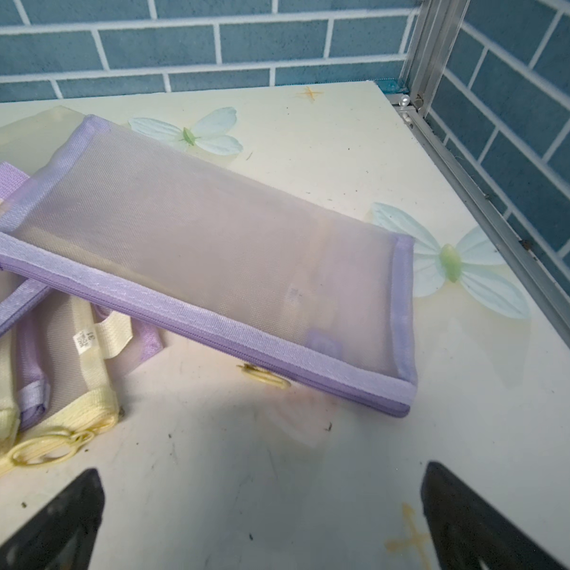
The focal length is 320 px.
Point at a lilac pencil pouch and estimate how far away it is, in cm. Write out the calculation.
Position in the image: (140, 228)
Opposite edges: (21, 186), (411, 325)
Span in pixels = sqrt((411 - 21)^2 + (325 - 186)^2) = 414 px
Real span ≈ 22.5 cm
Distance = focal length * real span / span in pixels = 320 * 22.5 / 414 = 17.4 cm
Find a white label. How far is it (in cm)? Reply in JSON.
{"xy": [86, 337], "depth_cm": 16.8}
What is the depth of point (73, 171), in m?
0.185
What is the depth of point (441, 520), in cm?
8.3
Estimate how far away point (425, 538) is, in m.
0.133
